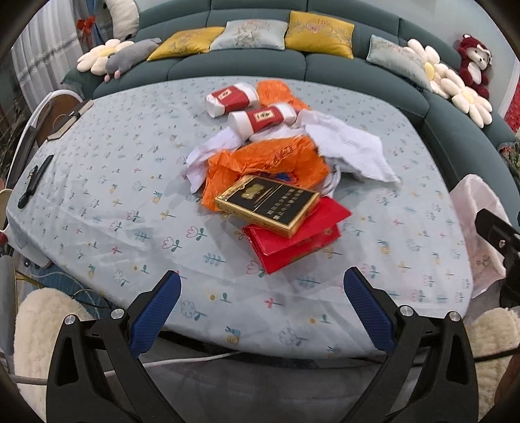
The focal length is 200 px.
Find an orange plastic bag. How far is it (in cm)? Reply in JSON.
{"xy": [269, 159], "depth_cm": 23.3}
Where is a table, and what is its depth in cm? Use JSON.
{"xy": [113, 182], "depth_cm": 25.9}
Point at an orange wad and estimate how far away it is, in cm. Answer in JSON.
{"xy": [276, 92], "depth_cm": 35.5}
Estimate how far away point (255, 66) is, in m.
0.755
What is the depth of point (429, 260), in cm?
19.0
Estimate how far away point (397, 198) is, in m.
0.244
